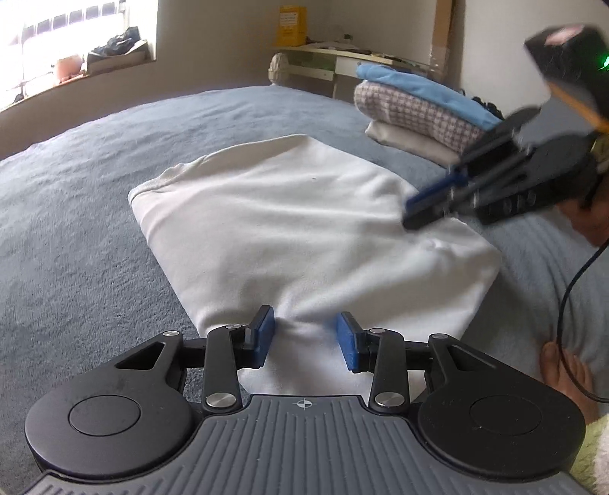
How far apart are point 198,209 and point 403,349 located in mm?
162

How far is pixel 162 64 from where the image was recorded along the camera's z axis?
108.6 centimetres

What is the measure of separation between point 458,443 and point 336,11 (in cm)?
214.3

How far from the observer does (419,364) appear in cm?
9.1

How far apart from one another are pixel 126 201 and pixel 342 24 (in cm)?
189.6

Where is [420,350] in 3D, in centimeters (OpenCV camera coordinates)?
(4.1, 3.7, 9.1)

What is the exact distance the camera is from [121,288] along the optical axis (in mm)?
178

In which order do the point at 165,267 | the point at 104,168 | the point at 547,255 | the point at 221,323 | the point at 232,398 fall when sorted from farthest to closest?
1. the point at 104,168
2. the point at 547,255
3. the point at 165,267
4. the point at 221,323
5. the point at 232,398

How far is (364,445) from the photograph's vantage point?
0.047 metres

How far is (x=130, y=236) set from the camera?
22.0 cm

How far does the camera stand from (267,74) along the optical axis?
146.7 centimetres

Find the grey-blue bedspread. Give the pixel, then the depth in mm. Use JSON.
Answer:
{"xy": [77, 229], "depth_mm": 220}

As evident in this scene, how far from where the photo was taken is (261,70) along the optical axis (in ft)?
4.715

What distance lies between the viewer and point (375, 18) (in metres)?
1.280

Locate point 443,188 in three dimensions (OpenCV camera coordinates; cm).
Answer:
(10.4, -4.5, 19.2)

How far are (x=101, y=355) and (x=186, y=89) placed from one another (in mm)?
1519

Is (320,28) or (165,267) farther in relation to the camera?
(320,28)

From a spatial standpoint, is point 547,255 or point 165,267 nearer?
point 165,267
